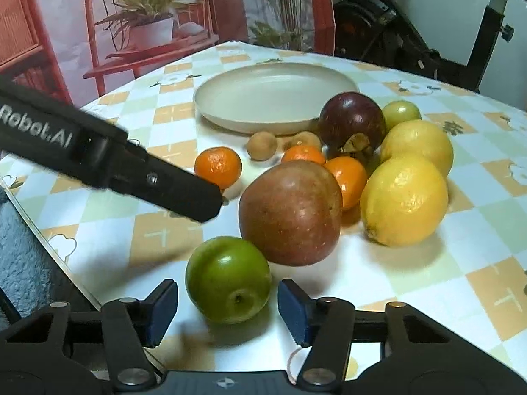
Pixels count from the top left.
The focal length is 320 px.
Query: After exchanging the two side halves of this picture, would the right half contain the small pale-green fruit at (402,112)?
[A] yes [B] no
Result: [B] no
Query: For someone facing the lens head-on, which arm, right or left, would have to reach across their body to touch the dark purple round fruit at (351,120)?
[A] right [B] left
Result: [A] right
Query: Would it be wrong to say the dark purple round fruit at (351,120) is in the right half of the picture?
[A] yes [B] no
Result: [B] no
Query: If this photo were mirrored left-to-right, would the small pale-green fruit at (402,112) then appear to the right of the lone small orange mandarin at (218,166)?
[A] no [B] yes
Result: [A] no
